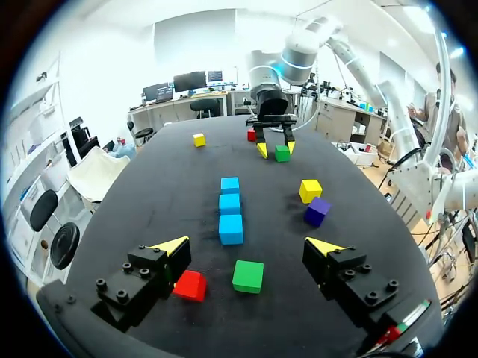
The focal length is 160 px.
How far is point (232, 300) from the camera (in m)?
0.145
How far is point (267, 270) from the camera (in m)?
0.177
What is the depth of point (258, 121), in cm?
38.9
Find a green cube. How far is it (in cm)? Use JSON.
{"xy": [248, 272], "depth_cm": 14.9}
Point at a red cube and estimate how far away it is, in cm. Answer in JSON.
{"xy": [190, 287], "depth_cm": 13.1}
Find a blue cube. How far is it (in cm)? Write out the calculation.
Location: (231, 234)
Opposite edges: (219, 229), (242, 229)
Apparent size = 242 - 219 = 23 px
True size ≈ 3.0 cm
Distance from the camera = focal length * true size / apparent size = 160 * 3.0 / 23 = 20.9 cm
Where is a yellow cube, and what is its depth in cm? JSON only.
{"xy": [311, 189], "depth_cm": 25.2}
